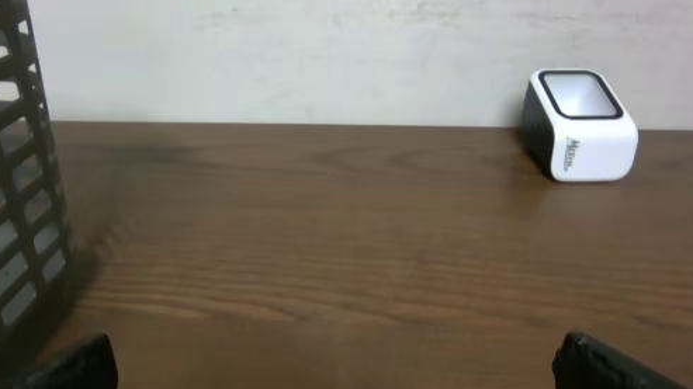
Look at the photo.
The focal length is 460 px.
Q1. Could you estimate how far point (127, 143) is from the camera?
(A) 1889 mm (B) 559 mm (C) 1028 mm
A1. (B)

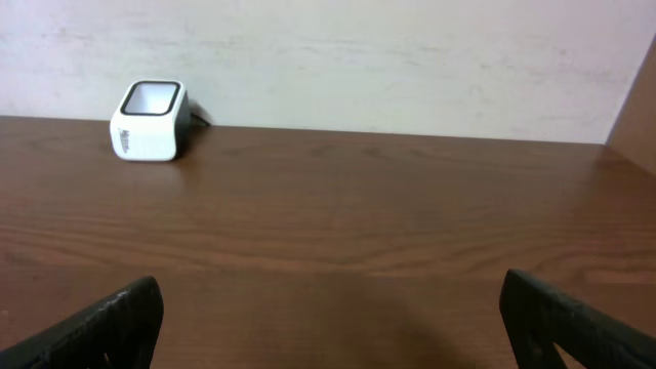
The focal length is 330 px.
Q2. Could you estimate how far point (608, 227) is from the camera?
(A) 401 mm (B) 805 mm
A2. (A)

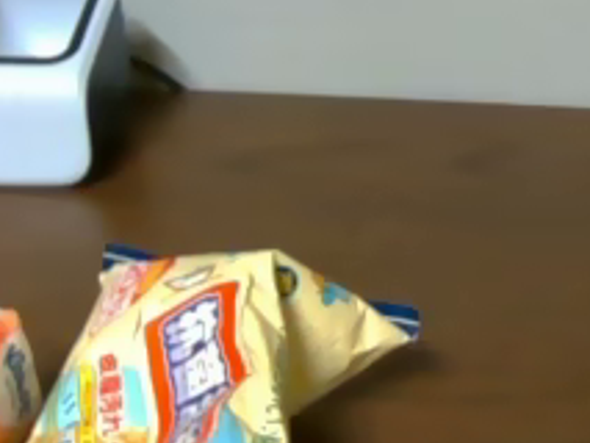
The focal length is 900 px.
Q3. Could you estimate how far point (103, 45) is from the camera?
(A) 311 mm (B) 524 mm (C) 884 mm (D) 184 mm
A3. (B)

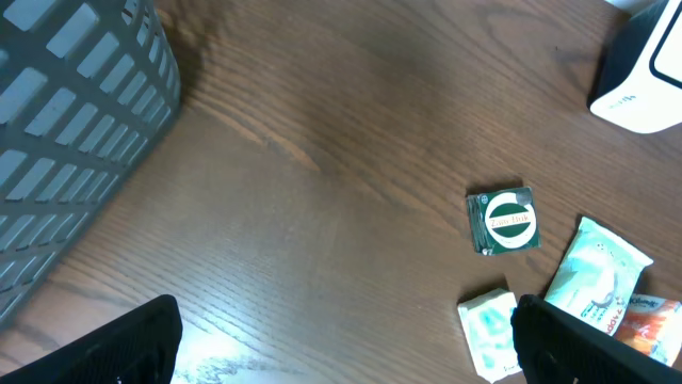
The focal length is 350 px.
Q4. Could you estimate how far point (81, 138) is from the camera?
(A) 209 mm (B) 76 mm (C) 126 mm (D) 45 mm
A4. (A)

